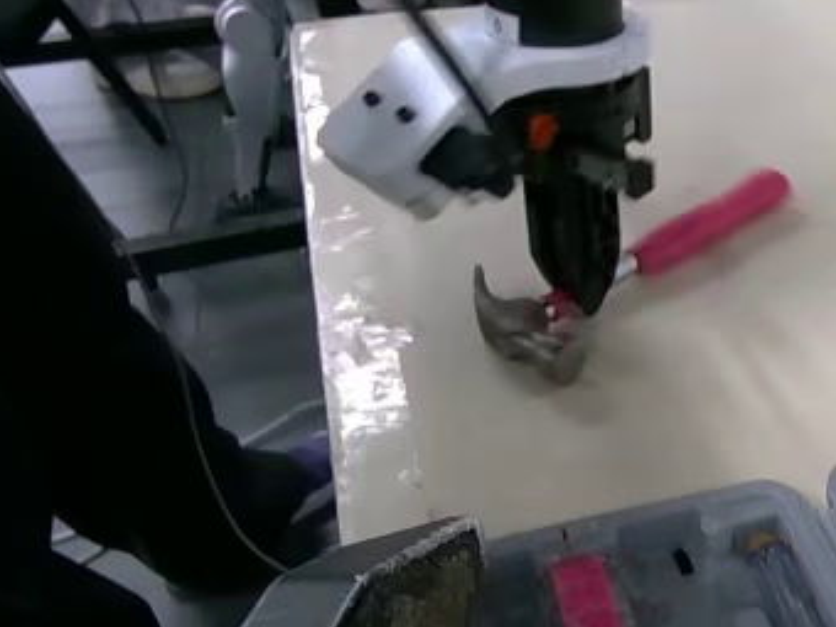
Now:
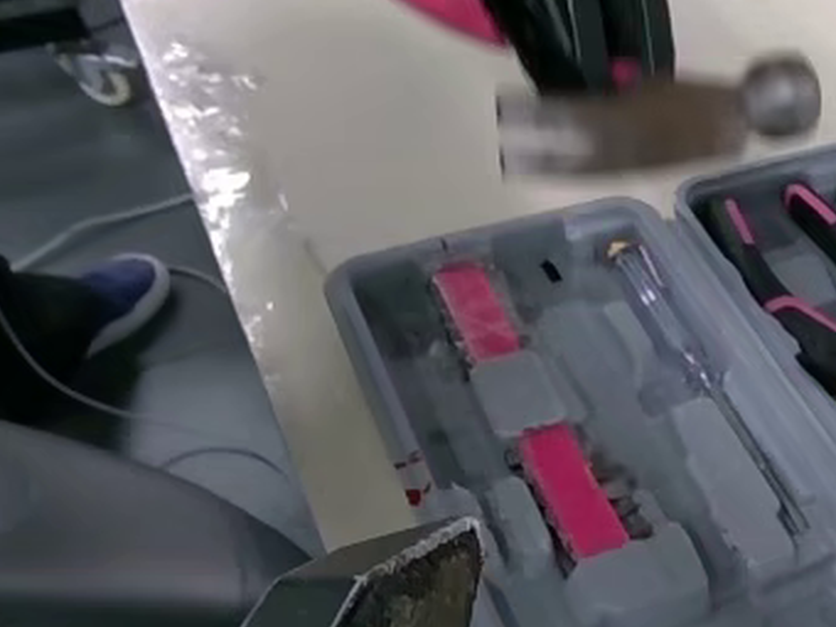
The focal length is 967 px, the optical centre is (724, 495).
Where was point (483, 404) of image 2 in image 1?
out of view
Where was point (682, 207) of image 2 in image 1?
[835, 495]
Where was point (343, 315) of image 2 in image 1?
hidden
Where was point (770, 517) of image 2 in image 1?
out of view
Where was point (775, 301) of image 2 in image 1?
out of view
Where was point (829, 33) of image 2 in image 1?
out of view
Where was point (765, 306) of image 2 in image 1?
out of view
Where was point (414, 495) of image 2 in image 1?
out of view
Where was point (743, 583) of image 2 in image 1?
out of view
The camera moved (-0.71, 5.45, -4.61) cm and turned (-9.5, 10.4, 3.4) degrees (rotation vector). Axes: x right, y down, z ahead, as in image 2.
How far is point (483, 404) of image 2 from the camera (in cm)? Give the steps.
Match in image 1: out of view, so can't triangulate
Depth by eye: about 29.6 cm
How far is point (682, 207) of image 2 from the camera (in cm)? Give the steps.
Match in image 1: (835, 495)
Lens distortion: small
Without the rotation = (835, 495) rotated by (9.5, -10.4, -3.4) degrees = (654, 332)
Shift in y = 332 - 207 = 125 px
Pixels from centre = 332 - 495 = -163 px
Depth = (focal length * move down - pixels from centre * move ahead) / shift = (967 * 5.45 - (-163) * (-4.61)) / 125 = (5270.15 - 751.43) / 125 = 4518.72 / 125 = 36.1 cm
